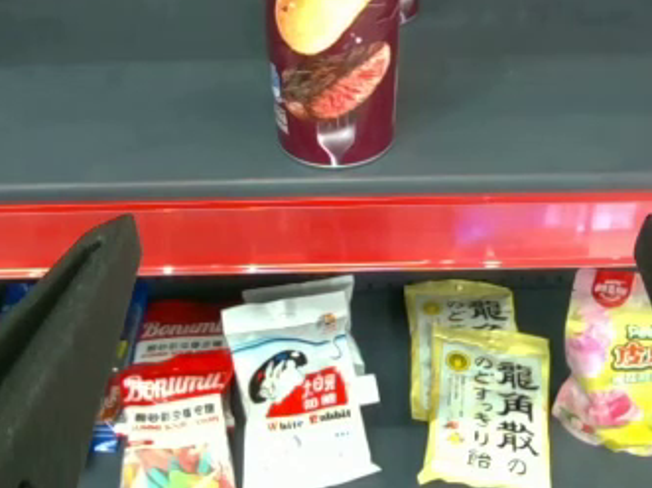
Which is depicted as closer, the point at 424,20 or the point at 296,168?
the point at 296,168

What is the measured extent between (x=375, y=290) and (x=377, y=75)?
527 mm

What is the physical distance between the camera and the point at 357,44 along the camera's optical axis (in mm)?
297

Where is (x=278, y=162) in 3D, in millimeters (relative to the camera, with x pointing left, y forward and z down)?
(25, 347, -43)

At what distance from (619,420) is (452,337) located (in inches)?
7.50

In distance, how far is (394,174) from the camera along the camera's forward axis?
33.5cm

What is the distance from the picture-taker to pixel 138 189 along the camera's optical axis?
1.099 feet

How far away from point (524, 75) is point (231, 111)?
0.18 meters

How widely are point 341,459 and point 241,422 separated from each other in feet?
0.37

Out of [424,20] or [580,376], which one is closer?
[424,20]

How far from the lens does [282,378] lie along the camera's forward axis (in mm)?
687

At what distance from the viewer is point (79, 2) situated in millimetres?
520

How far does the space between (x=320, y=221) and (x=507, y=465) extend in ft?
1.40

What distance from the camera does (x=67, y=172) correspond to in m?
0.35

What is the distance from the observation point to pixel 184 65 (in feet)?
1.44

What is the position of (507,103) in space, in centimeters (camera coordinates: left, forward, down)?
(-10.7, 38.5, -8.3)

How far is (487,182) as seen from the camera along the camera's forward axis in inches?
13.07

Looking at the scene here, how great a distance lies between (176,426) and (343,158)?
43.9cm

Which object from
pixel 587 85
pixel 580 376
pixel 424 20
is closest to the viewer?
pixel 587 85

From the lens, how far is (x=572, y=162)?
342mm

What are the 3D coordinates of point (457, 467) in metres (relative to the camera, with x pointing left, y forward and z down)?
(-0.131, 0.635, 0.222)

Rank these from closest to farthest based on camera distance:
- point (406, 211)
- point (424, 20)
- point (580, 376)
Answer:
point (406, 211) → point (424, 20) → point (580, 376)

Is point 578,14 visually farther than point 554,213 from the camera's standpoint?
Yes
